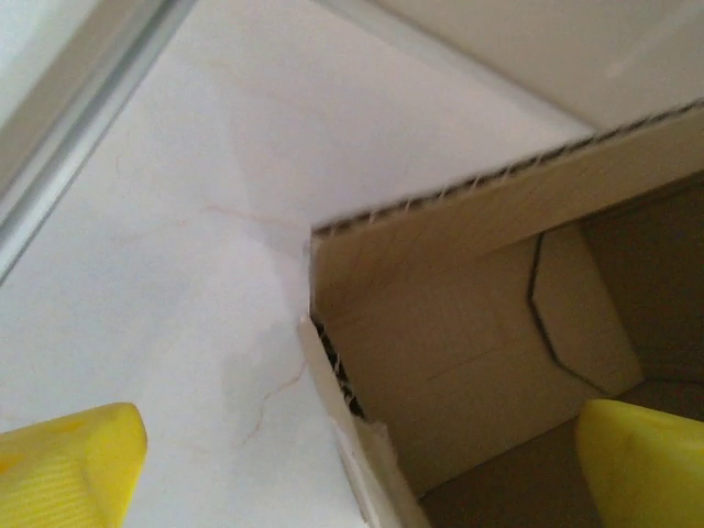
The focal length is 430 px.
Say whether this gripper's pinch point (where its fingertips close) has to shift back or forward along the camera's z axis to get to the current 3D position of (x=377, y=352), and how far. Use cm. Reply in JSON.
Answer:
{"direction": "forward", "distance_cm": 20.0}

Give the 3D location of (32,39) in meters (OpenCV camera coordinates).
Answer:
(-0.210, -0.147, 0.281)

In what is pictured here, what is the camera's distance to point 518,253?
31.9 cm

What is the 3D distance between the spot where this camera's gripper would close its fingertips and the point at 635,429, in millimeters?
52

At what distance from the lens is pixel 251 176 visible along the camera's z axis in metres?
0.302

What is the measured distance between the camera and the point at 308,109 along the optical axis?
318mm

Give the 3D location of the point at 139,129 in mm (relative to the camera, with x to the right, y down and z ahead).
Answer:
(-147, -92, 295)

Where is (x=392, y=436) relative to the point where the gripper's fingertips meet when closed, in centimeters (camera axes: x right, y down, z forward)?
(2.5, 8.0, 19.2)

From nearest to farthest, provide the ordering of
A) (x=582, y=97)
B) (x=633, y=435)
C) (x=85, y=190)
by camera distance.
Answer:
(x=633, y=435) < (x=85, y=190) < (x=582, y=97)

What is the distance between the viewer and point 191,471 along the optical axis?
26.5 centimetres

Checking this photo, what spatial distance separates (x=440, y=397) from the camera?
29.5 centimetres

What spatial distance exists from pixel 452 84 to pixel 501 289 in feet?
0.545

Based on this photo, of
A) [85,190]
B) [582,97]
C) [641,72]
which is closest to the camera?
[85,190]

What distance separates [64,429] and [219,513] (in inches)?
8.82

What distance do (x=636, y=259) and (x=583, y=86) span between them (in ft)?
0.497

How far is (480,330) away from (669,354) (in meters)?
0.128

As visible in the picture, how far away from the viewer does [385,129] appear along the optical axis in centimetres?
32.5

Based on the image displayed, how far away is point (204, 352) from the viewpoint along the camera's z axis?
0.277 metres

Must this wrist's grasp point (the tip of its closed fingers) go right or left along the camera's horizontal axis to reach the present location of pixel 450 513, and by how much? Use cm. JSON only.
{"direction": "right", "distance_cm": 5.7}

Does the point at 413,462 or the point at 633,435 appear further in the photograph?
the point at 413,462

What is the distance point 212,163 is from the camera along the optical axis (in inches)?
11.77

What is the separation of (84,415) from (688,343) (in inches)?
13.08

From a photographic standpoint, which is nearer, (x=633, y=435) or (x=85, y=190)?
(x=633, y=435)

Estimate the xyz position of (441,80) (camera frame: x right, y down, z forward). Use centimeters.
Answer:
(7.0, -14.4, 34.0)

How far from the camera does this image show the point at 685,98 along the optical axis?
1.033ft

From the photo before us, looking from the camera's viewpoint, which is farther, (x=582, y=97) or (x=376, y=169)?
(x=582, y=97)

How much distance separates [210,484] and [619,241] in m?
0.314
